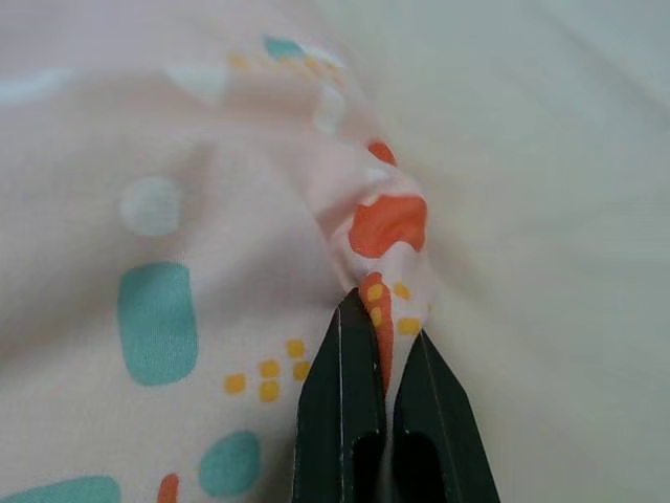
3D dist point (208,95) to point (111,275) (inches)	2.0
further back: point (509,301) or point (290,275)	point (509,301)
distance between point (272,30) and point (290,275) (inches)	3.2
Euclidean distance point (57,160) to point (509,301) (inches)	4.9
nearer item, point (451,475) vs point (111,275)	point (451,475)
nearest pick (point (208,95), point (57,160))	point (57,160)
